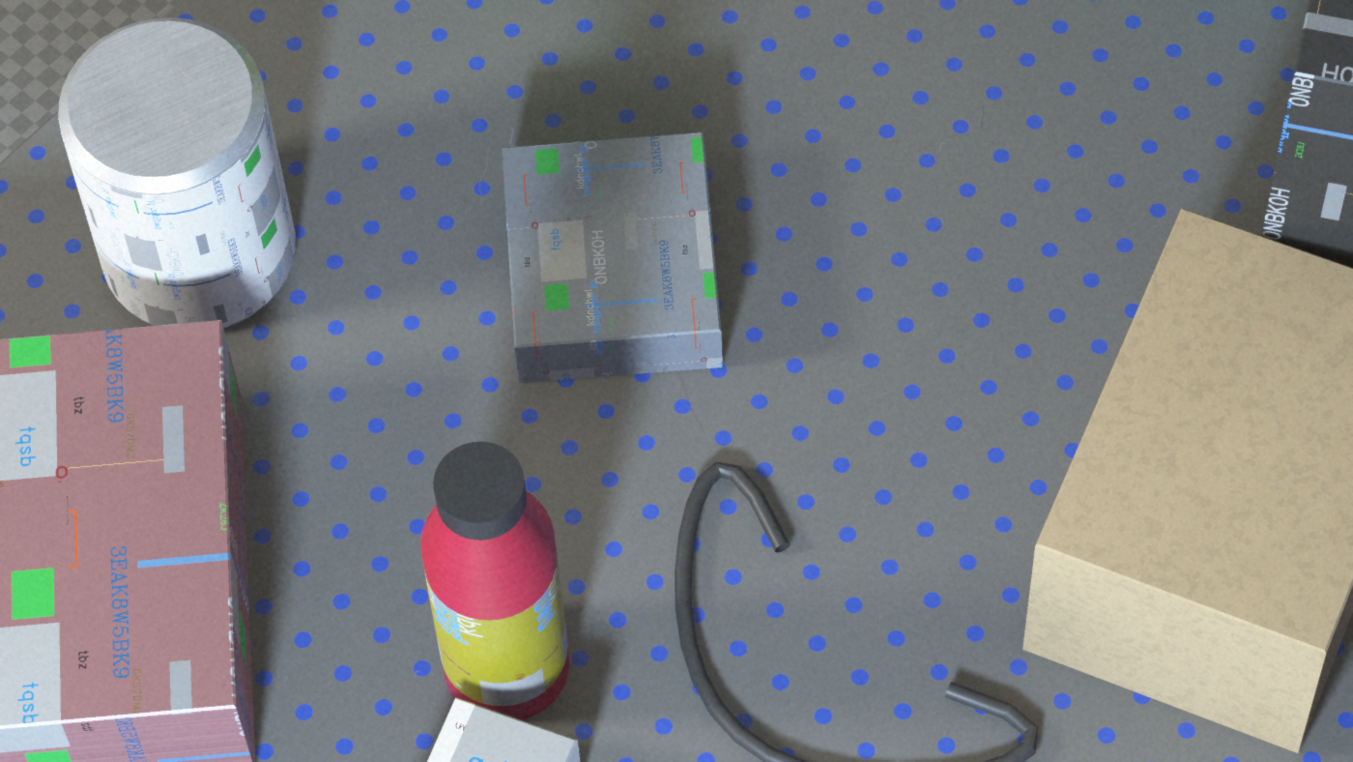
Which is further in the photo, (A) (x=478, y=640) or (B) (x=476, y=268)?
(B) (x=476, y=268)

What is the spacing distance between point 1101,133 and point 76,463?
1.360 ft

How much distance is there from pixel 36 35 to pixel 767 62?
3.066 feet

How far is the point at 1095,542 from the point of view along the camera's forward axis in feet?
4.50

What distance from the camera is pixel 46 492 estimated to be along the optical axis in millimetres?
1423

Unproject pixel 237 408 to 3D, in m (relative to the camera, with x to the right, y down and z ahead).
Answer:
(-0.162, 0.010, 1.486)

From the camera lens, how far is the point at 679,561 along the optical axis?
4.800ft

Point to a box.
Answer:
(611, 257)

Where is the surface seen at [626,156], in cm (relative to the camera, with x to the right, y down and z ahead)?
(-1.9, -8.5, 151.8)

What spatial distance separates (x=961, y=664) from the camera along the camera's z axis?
1447 millimetres

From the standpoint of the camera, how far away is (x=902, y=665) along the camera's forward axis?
1448mm

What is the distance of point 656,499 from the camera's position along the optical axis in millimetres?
1482

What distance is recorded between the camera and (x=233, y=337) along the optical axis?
1518mm

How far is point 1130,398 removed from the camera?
1.40 m

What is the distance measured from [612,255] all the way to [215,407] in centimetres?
16.3

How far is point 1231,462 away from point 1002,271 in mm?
168
